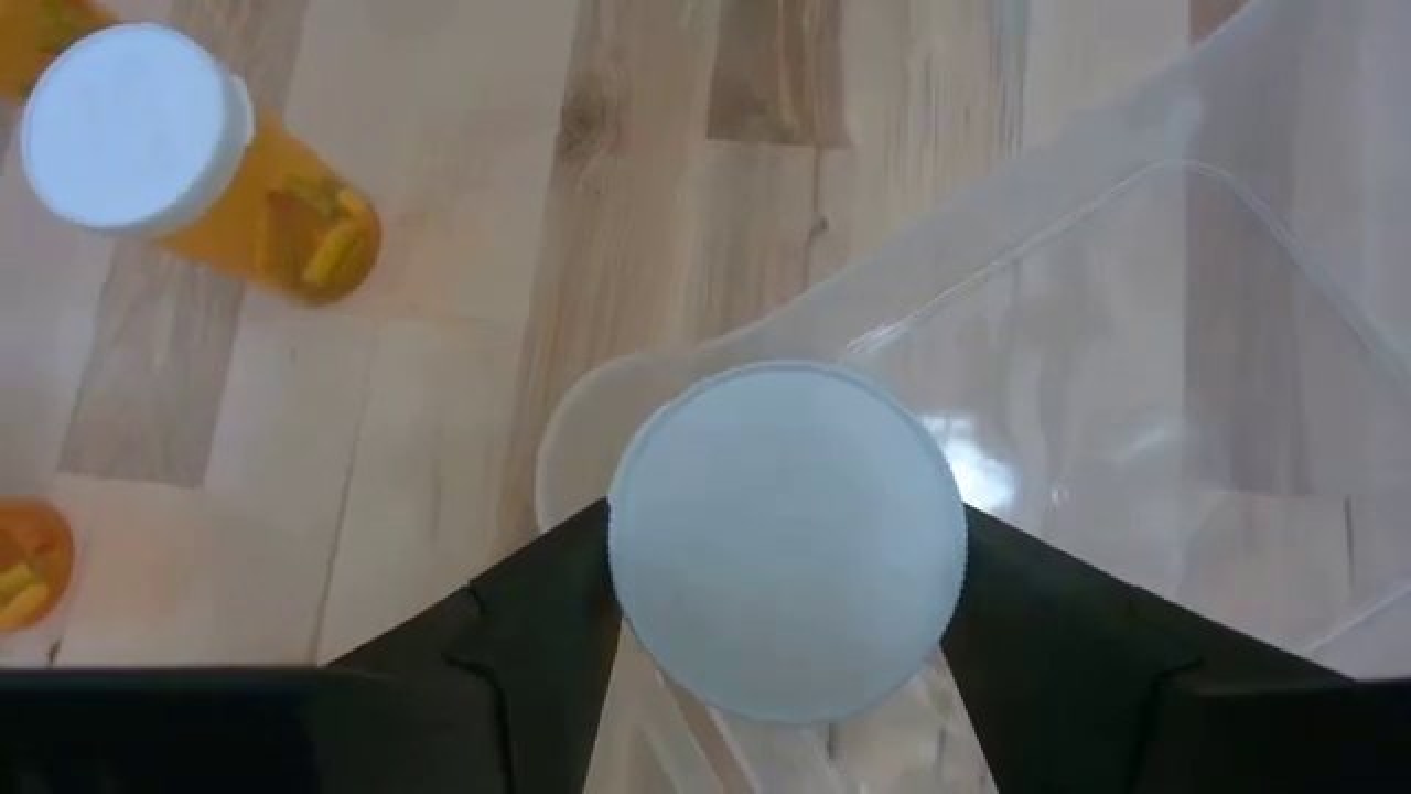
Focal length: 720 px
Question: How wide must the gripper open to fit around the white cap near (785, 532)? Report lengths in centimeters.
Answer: 4.4 cm

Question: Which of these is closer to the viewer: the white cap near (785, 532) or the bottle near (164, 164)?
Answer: The white cap

